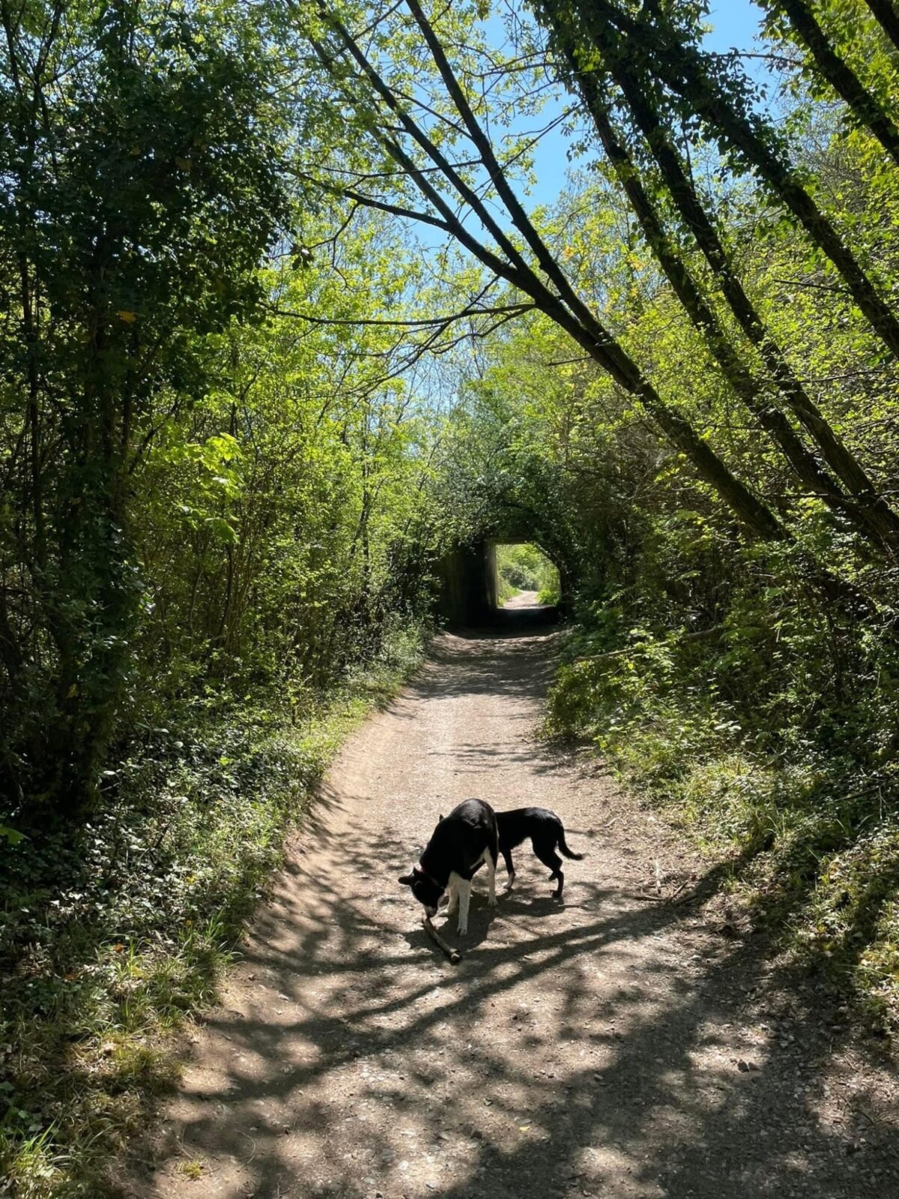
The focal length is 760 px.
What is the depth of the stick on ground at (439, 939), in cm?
466.8
